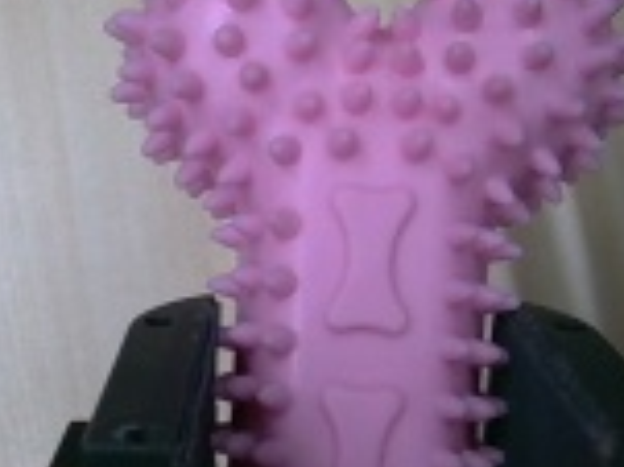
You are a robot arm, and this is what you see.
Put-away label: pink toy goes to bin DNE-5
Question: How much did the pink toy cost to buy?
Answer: Can't tell from the photo.

Question: How far are point (597, 307) and the pink spiked chew bone at (353, 427) from each other?
Answer: Just about 13.4 centimetres.

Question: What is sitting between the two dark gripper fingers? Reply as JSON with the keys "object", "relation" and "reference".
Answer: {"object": "pink spiky bone toy", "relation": "between", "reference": "two dark gripper fingers"}

Question: Under 40 centimetres from the camera, point (597, 307)?
Answer: Yep

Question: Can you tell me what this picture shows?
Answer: It is a close-up of a pink, bone-shaped toy covered in rubbery-looking spikes, positioned between two dark gripper fingers against a pale beige background.

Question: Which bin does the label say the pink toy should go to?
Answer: DNE-5

Question: Work out how far point (76, 10) is from the camera's viewpoint.
Answer: 21.8 centimetres.

Question: Find the depth of the pink spiked chew bone at (353, 427).
Answer: About 7.8 centimetres from the camera.

